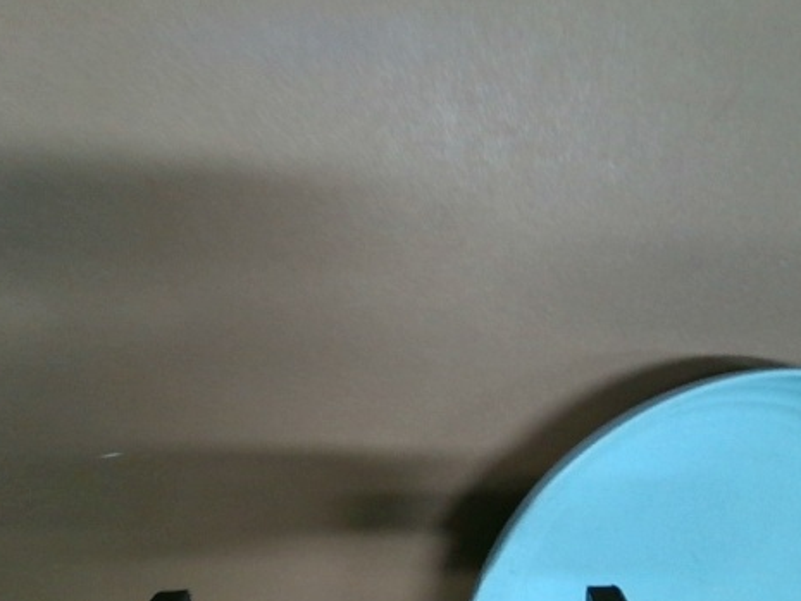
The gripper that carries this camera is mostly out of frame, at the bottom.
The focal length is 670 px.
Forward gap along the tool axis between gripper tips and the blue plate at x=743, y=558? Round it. 0.07 m
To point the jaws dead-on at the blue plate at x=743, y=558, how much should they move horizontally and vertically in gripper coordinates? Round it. Right: 0.12 m, then down: 0.02 m
